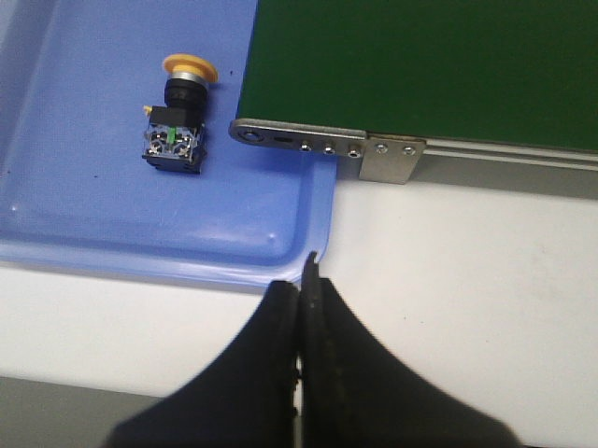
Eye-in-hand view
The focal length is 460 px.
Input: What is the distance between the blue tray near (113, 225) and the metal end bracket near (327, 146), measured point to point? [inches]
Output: 6.4 in
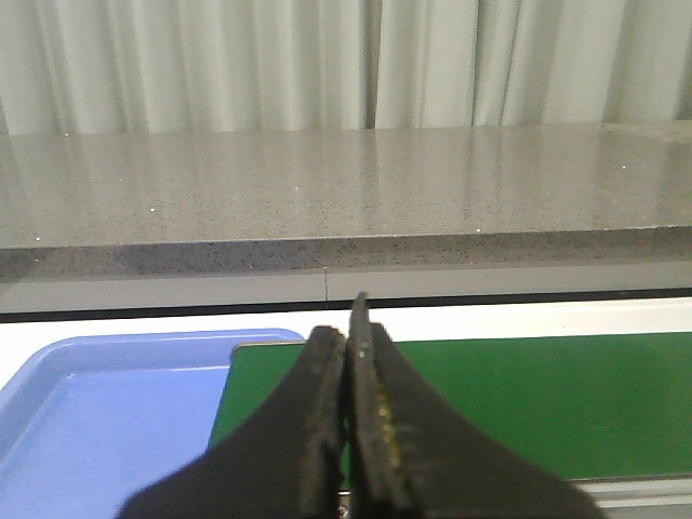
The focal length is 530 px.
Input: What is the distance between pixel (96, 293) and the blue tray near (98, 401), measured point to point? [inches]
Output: 6.2 in
